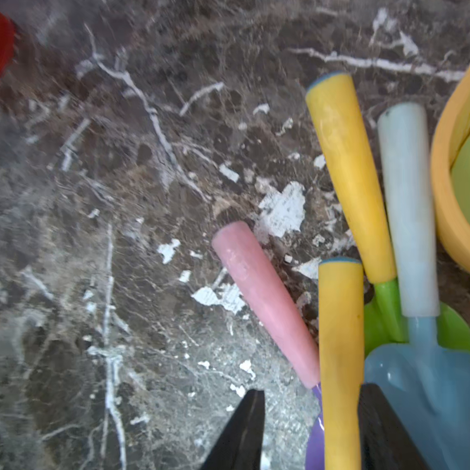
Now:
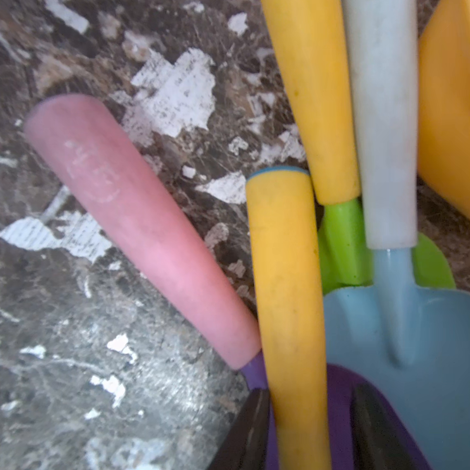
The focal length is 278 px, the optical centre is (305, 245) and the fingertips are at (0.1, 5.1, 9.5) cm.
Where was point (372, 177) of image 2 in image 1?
[401, 267]
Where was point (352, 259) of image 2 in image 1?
[395, 322]
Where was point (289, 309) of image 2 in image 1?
[337, 352]
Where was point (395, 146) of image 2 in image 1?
[414, 248]
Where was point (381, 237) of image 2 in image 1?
[410, 308]
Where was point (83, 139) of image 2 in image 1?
[234, 247]
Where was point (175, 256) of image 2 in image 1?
[274, 311]
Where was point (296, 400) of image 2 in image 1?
[338, 417]
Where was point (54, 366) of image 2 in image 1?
[213, 374]
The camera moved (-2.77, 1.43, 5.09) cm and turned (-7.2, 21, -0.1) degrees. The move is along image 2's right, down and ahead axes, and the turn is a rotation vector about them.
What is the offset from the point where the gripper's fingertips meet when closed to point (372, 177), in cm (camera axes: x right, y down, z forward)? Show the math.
Same point in image 1: (401, 267)
Lens distortion: small
With the camera's turn undone = (401, 267) rotated by (7.2, -21, 0.1) degrees = (295, 231)
Shift in x = 295 - 372 = -77 px
Pixels from centre = 295 - 305 = -10 px
Depth = (focal length * move right - pixels from centre * move ahead) / shift = (278 * (-2.77) - (-10) * 5.09) / (-77) = (-770.06 - (-50.9)) / (-77) = -719.16 / (-77) = 9.3 cm
Right of the camera ~ 2.2 cm
Down from the camera ~ -2.1 cm
Offset = (right, down, depth) - fingertips = (2.2, -2.1, 9.3) - (0.1, 5.1, 9.5) = (2.1, -7.2, -0.2) cm
Between the fingers? no
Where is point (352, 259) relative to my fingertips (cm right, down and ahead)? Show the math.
Same point in image 1: (395, 322)
Lens distortion: small
With the camera's turn undone = (395, 322) rotated by (7.2, -21, 0.1) degrees = (289, 283)
Shift in x = 289 - 352 = -63 px
Pixels from centre = 289 - 305 = -16 px
Depth = (focal length * move right - pixels from centre * move ahead) / shift = (278 * (-2.77) - (-16) * 5.09) / (-63) = (-770.06 - (-81.44)) / (-63) = -688.62 / (-63) = 10.9 cm
Right of the camera = (x - centre x) * depth / focal length = (352 - 305) * 10.9 / 278 = 1.8 cm
Down from the camera = (y - centre y) * depth / focal length = (259 - 245) * 10.9 / 278 = 0.5 cm
Offset = (right, down, depth) - fingertips = (1.8, 0.5, 10.9) - (0.1, 5.1, 9.5) = (1.7, -4.6, 1.4) cm
Between the fingers? no
